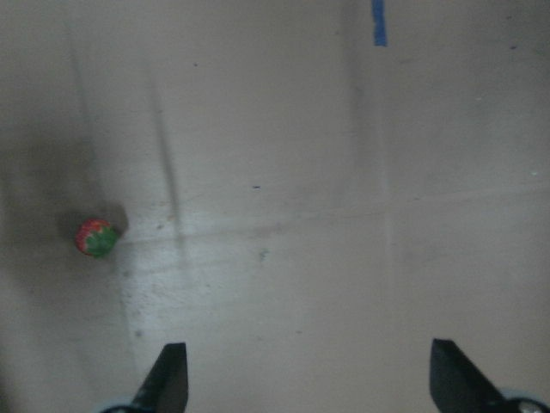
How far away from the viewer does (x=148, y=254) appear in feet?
1.167

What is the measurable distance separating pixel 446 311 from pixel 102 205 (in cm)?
32.6

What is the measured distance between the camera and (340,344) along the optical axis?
1.224 ft

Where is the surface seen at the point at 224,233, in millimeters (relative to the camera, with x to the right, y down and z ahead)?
(-49, 26, 353)

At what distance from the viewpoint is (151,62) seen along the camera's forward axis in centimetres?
32.7

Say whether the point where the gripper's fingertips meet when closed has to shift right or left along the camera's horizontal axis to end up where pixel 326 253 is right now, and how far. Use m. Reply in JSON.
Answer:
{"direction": "right", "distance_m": 0.031}

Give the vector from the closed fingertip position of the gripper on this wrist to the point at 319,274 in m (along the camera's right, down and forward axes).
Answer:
(0.025, 0.004, 0.201)

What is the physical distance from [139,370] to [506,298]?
0.350 metres

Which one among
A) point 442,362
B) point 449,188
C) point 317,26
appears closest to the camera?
point 442,362

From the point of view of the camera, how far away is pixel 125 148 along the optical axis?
33.9 centimetres

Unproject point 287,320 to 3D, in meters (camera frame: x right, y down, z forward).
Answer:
(0.007, 0.108, 0.368)

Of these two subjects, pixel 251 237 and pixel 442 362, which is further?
pixel 251 237

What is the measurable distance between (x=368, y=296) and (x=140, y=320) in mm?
211

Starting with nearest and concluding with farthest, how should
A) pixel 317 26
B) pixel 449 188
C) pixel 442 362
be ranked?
pixel 442 362, pixel 317 26, pixel 449 188

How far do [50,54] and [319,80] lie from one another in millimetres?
222

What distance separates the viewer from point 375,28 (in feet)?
1.064

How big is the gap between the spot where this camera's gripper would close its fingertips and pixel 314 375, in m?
0.243

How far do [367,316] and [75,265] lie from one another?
0.885ft

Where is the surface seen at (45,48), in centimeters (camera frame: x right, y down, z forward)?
(-19.2, -12.7, 32.4)

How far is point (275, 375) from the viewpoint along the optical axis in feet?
1.239

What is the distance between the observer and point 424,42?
327 millimetres

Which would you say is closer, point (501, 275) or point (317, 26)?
point (317, 26)

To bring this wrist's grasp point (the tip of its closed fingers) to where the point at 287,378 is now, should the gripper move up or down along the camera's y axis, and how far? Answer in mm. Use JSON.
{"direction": "down", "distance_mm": 106}

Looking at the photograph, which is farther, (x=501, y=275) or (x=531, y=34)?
(x=501, y=275)

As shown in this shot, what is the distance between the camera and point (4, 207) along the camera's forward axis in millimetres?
346

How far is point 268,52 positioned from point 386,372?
1.018ft

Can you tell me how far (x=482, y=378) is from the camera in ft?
0.382
